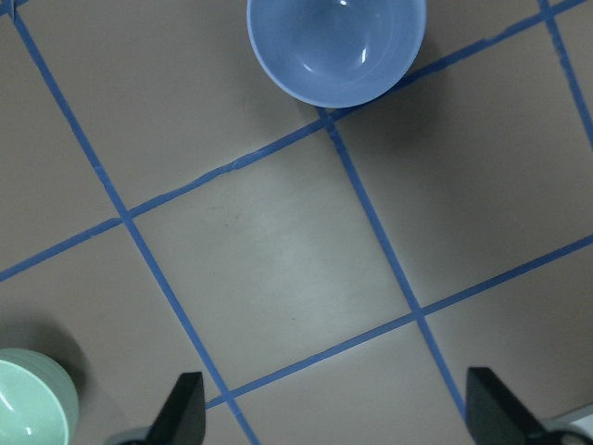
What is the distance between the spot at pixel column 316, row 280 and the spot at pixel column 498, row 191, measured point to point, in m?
About 0.217 meters
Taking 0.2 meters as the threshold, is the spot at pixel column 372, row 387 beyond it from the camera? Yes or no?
Yes
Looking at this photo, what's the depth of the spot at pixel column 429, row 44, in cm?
About 42.9 centimeters
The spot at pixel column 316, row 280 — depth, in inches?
About 18.7 inches
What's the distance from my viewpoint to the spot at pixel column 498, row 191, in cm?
About 45.5 centimeters
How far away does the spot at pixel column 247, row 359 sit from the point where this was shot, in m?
About 0.493 meters
